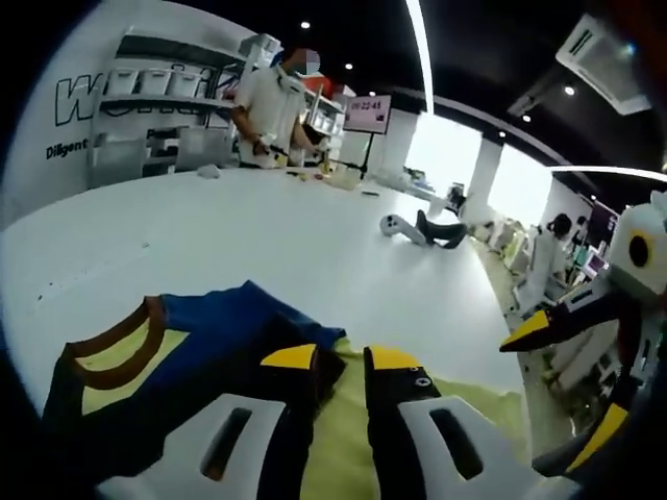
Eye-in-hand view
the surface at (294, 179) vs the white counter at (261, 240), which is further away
surface at (294, 179)
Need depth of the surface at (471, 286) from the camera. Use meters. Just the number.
0.419
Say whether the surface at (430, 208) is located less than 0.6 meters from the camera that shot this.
Nope
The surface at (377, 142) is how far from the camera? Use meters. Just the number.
4.466
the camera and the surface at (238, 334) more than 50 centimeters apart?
Nope
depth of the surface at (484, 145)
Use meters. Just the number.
4.151
